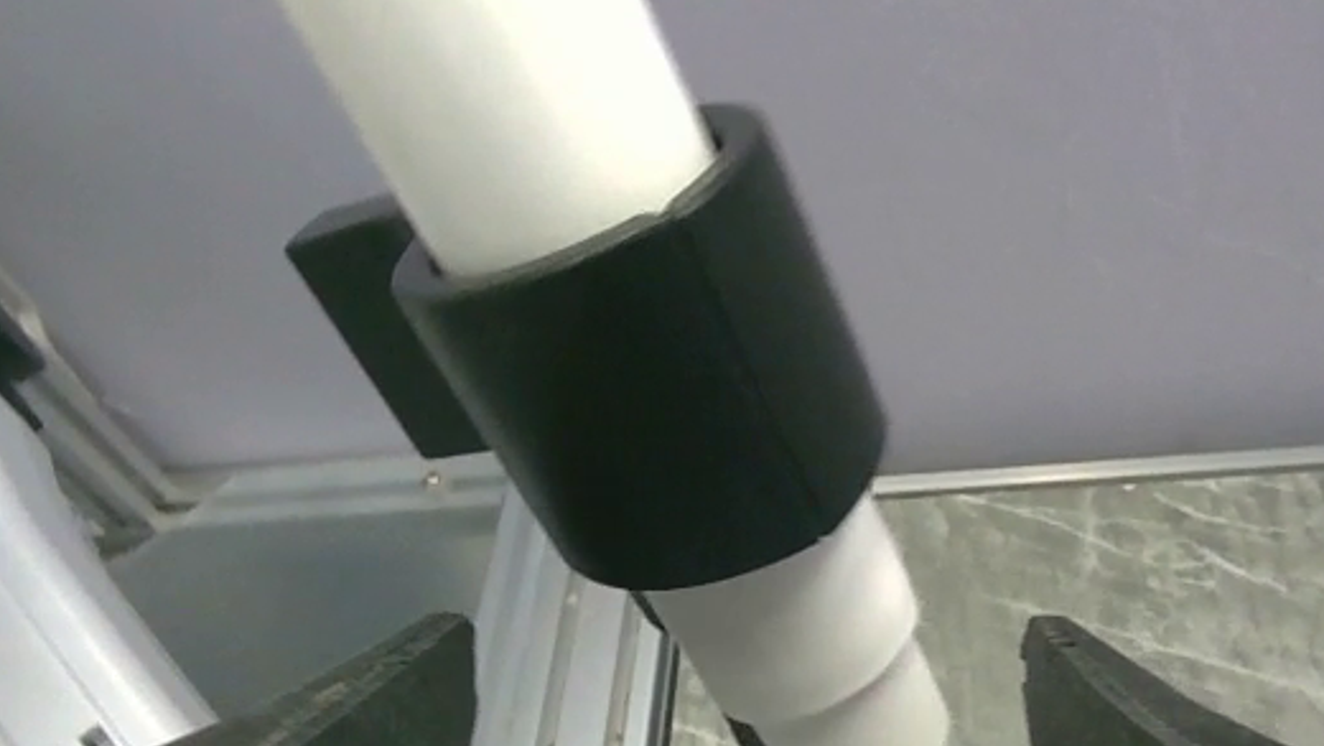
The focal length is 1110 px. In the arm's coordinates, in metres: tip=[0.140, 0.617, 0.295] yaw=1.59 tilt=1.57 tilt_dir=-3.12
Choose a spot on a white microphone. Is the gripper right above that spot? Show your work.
White microphone: at (477, 52)
Going straight down, the gripper lands at: (743, 640)
Error right in the image ≈ -0.011 m
Error up in the image ≈ 0.013 m
Image right, in the arm's axes = (cos(yaw), sin(yaw)) = (cos(1.59), sin(1.59)) = (-0.019, 1.000)
Image up, in the arm's axes = (-sin(yaw), cos(yaw)) = (-1.000, -0.019)
Move = error right * image right + error up * image up = -0.011 * (-0.019, 1.000) + 0.013 * (-1.000, -0.019) = (-0.013, -0.011) m
Target = tip + move = (0.140, 0.617) + (-0.013, -0.011) = (0.127, 0.606) m
Distance to move = sqrt((-0.013)^2 + (-0.011)^2) = 0.017 m
Lined up (within 0.02 m)? 0.017 < 0.02, so yes
